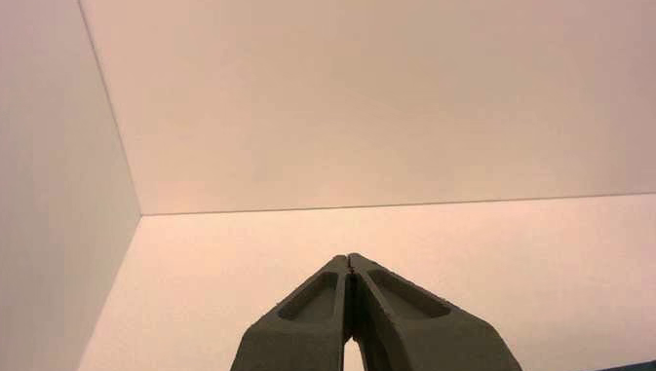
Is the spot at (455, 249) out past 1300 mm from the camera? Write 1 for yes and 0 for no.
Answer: 0
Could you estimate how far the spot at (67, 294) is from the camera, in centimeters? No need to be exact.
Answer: Close to 43 cm.
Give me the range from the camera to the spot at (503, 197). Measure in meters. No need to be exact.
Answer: 0.70 m or so.
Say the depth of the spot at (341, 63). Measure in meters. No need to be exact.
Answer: Estimated at 0.55 m.
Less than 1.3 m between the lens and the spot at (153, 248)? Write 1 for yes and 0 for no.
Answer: 1
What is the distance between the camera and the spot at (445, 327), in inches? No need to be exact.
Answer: The spot at (445, 327) sits about 3 in away.
